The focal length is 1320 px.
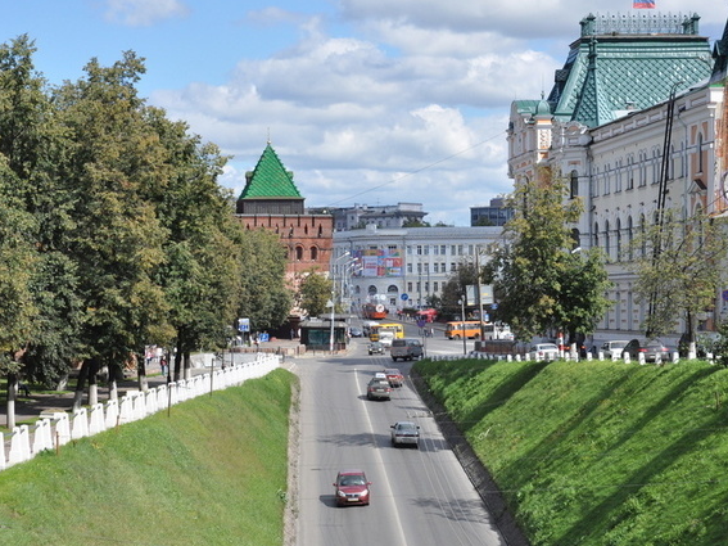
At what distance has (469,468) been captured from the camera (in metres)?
59.5

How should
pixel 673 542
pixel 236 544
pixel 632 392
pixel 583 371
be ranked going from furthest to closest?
1. pixel 583 371
2. pixel 632 392
3. pixel 236 544
4. pixel 673 542

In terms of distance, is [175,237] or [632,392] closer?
[632,392]

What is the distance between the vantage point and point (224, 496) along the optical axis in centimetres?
4611

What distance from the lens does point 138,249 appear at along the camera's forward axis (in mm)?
53937

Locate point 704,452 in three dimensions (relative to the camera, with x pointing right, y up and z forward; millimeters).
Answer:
(10171, -5374, 39458)

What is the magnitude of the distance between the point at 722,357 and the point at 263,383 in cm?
3651

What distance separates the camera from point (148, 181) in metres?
56.2

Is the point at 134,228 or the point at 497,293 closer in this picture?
the point at 134,228

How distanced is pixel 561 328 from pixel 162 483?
108 ft

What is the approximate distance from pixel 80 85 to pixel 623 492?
102 feet

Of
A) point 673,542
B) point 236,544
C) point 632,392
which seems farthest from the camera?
point 632,392

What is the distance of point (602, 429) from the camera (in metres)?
49.3

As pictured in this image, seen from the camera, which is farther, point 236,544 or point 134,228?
point 134,228

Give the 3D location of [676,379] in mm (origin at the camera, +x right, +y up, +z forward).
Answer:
(11456, -3913, 48498)

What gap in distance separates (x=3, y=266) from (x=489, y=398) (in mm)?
34784

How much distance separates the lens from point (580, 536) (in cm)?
4014

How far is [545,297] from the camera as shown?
67.7m

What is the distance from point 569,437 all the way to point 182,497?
55.8 feet

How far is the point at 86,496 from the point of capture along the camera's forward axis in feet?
115

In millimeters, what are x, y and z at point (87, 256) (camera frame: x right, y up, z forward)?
(-11426, 690, 54852)

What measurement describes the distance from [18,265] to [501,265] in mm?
32531

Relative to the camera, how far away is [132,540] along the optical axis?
3456cm
